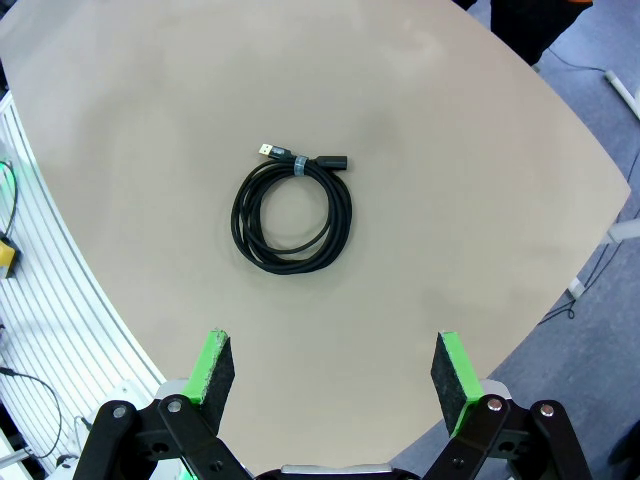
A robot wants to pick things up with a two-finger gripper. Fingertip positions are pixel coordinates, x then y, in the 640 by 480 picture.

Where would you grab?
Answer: [[230, 201], [271, 208]]

